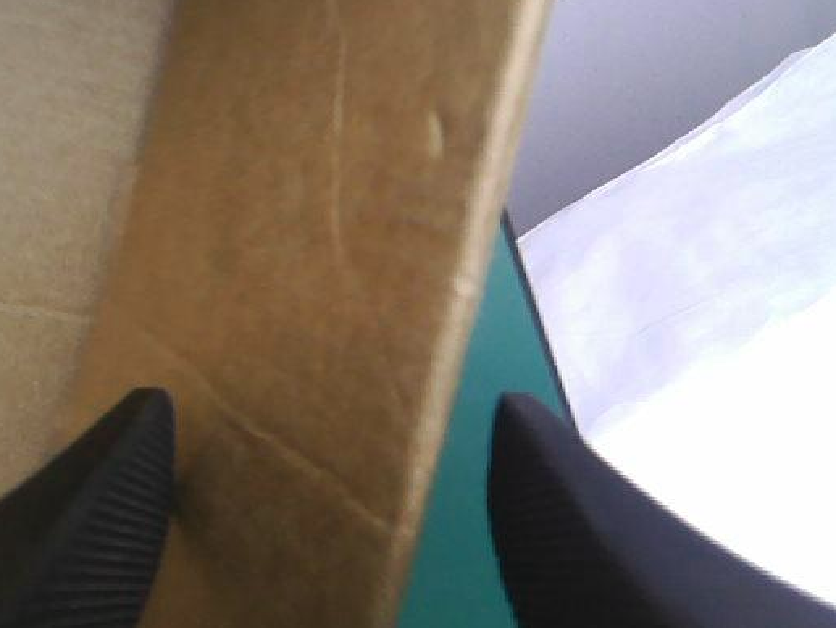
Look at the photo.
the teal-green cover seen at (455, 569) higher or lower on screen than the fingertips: lower
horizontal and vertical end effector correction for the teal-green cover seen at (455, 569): 3.4cm right, 8.7cm down
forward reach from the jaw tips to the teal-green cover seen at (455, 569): 6.8cm
